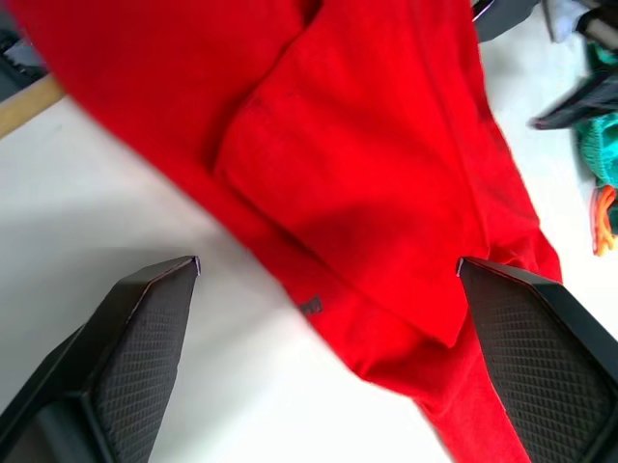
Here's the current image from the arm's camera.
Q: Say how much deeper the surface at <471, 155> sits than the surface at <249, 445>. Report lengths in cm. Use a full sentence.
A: Along the optical axis, the surface at <471, 155> is offset behind the surface at <249, 445> by 6.3 centimeters.
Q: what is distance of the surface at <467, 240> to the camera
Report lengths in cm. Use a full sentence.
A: The range from the camera to the surface at <467, 240> is 16.7 centimeters.
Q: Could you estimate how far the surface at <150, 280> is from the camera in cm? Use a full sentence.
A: The distance between the lens and the surface at <150, 280> is 7.3 centimeters.
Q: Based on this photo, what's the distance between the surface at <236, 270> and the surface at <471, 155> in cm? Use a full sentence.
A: The estimated distance from the surface at <471, 155> to the surface at <236, 270> is 12.8 centimeters.
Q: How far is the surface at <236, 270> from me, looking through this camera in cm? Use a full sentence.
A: From the viewpoint of this photo, the surface at <236, 270> is 11.5 centimeters away.
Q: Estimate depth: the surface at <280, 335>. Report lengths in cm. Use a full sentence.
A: The surface at <280, 335> has a depth from the camera of 12.5 centimeters.
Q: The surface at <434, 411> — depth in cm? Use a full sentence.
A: The depth at the surface at <434, 411> is 14.5 centimeters.
